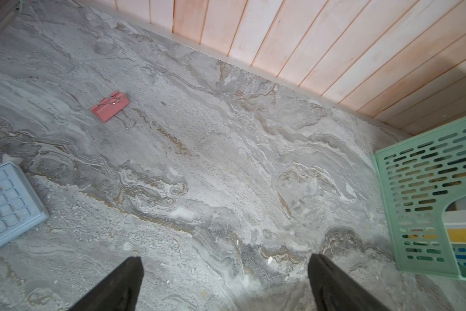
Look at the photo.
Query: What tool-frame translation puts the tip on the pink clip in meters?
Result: 0.169 metres left / 0.040 metres up / 0.207 metres forward
